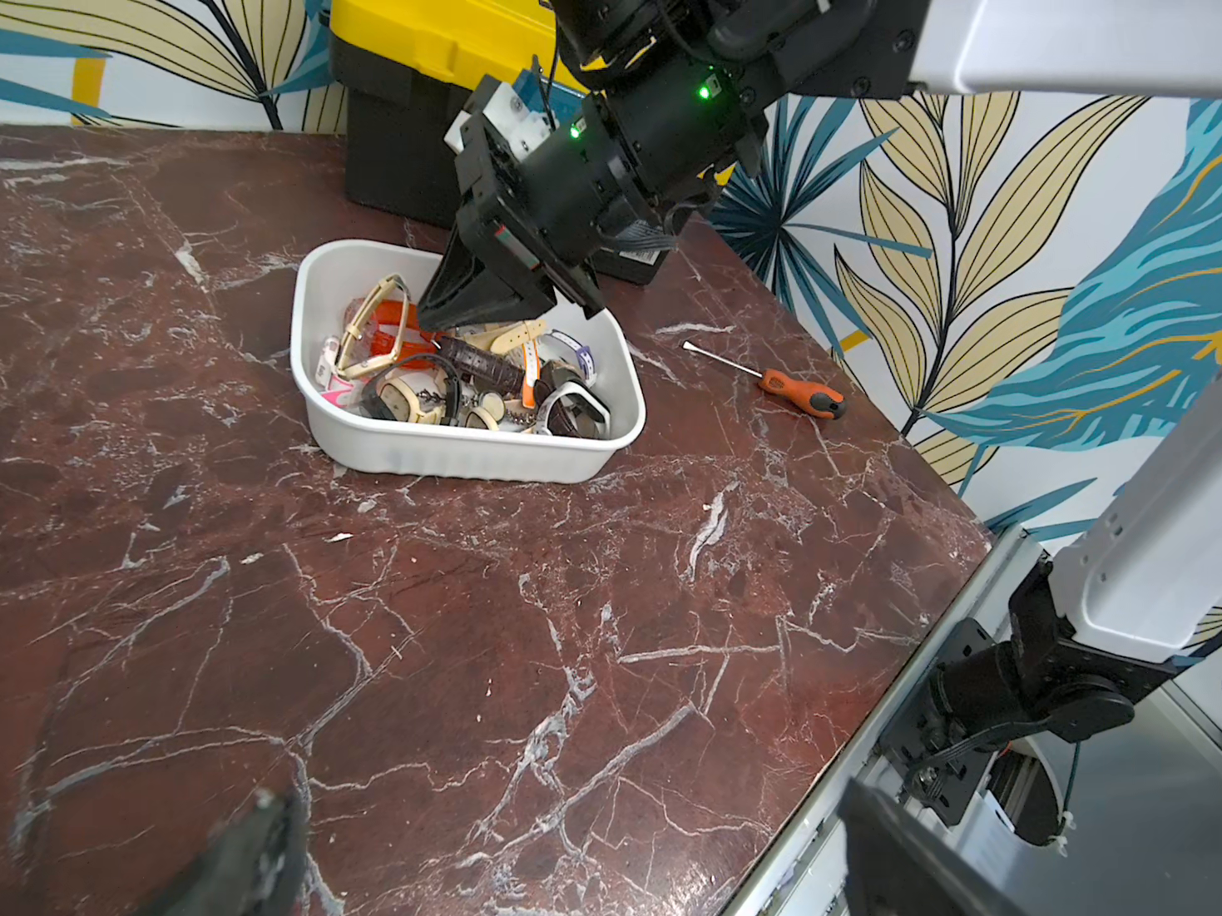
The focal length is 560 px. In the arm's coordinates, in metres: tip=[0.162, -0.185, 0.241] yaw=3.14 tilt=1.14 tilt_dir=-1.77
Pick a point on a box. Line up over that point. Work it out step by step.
Box: at (465, 450)
Where the gripper would land: (382, 889)
Gap right in the picture ≈ 0.006 m
Gap up in the picture ≈ 0.229 m
Picture right, in the arm's axes = (cos(yaw), sin(yaw)) = (cos(3.14), sin(3.14)) = (-1.000, 0.002)
Picture up, in the arm's axes = (-sin(yaw), cos(yaw)) = (-0.002, -1.000)
Move = gap right × picture right + gap up × picture up = 0.006 × (-1.000, 0.002) + 0.229 × (-0.002, -1.000) = (-0.006, -0.229) m
Goal = tip + move = (0.162, -0.185) + (-0.006, -0.229) = (0.156, -0.414) m
Length of the move = √((-0.006)² + (-0.229)²) = 0.229 m
Lined up before the move (within 0.02 m)? 0.229 ≥ 0.02, so no
